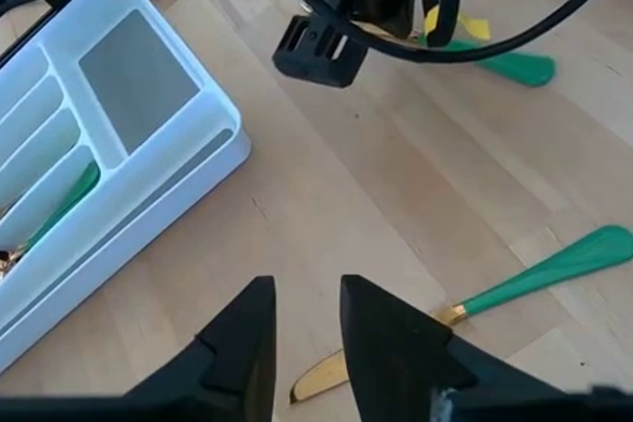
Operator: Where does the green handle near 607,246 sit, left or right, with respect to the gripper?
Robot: right
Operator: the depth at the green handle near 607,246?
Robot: 10.8 inches
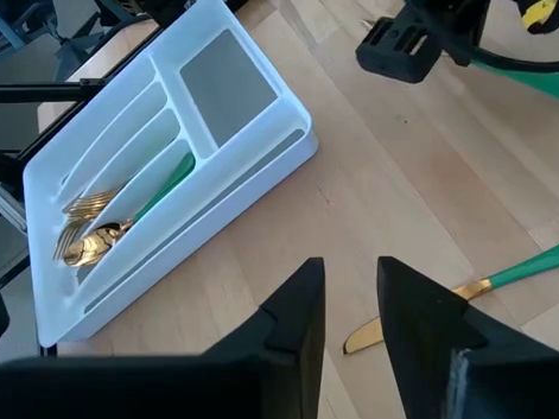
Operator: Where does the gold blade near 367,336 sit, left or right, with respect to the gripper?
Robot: right
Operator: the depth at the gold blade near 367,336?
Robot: 12.7 inches
